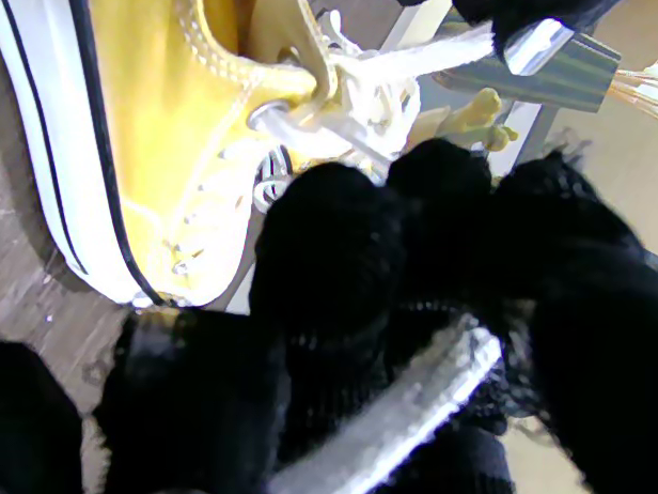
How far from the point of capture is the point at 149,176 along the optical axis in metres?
0.159

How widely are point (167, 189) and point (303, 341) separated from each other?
0.330 ft

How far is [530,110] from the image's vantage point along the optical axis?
0.625 m

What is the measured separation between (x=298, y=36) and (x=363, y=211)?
3.03 inches

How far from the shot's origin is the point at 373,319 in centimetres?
8.2

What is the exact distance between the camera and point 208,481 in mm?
60

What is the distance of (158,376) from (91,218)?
0.400ft

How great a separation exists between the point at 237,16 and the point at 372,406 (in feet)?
0.353

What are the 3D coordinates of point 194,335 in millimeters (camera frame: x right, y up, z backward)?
(-16, -11, -68)

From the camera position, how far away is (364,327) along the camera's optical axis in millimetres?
82

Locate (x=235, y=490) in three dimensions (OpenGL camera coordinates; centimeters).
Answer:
(-1.0, -2.6, -6.2)

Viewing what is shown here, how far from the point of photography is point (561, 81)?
629 mm

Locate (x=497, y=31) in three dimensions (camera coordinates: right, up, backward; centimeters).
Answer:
(4.5, 5.9, -17.0)

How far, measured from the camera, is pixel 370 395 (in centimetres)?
8.7

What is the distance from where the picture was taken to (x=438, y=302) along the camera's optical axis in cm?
9.4

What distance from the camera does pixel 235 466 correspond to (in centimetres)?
6.2
